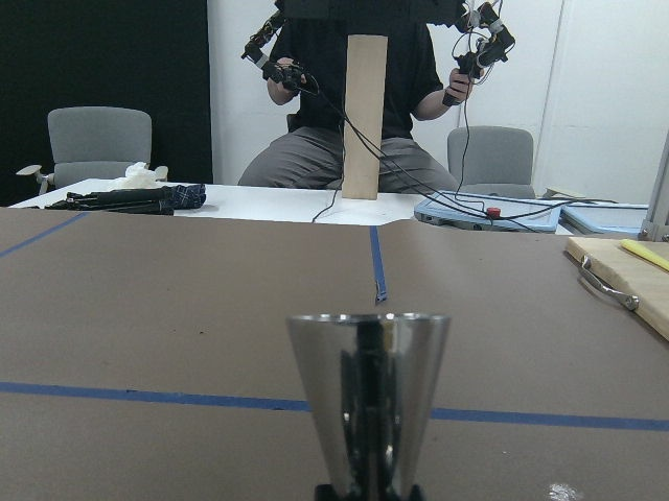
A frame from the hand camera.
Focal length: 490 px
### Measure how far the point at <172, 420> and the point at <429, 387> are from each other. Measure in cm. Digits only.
20.2

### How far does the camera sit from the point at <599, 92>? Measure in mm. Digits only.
2398

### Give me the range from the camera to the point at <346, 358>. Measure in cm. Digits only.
12.6

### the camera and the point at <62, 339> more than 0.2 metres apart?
Yes.

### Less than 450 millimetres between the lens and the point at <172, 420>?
Yes.

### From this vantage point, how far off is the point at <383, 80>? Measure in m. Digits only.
1.187

